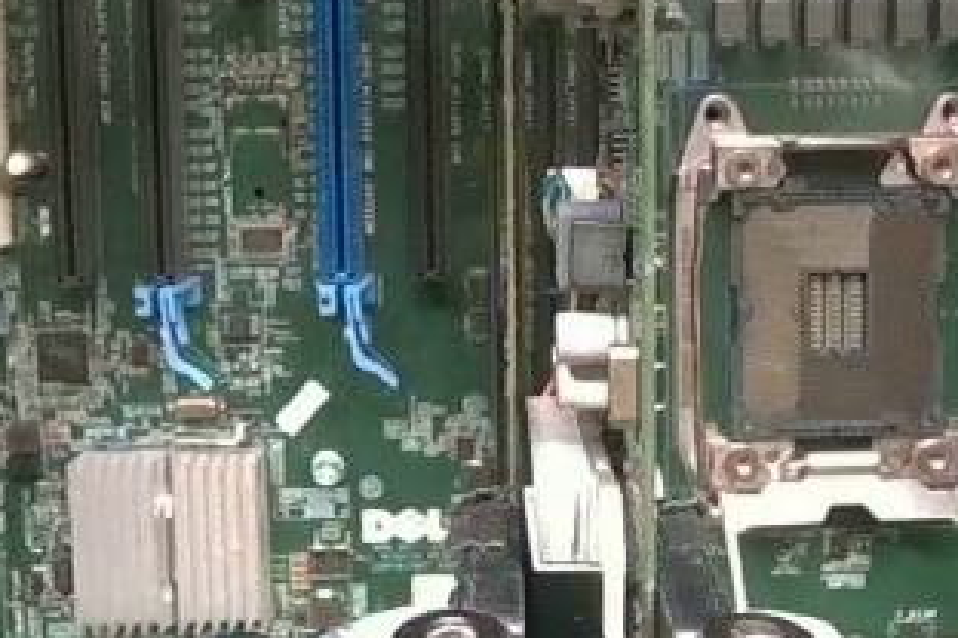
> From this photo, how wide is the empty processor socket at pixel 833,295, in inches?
The span of the empty processor socket at pixel 833,295 from edge to edge is 1.9 in.
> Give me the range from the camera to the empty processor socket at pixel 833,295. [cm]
Relative to the camera, the empty processor socket at pixel 833,295 sits at a depth of 28.6 cm.
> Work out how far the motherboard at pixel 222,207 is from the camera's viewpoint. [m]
The range from the camera to the motherboard at pixel 222,207 is 0.281 m.
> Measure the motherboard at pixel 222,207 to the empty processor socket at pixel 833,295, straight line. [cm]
The straight-line distance between the motherboard at pixel 222,207 and the empty processor socket at pixel 833,295 is 14.5 cm.
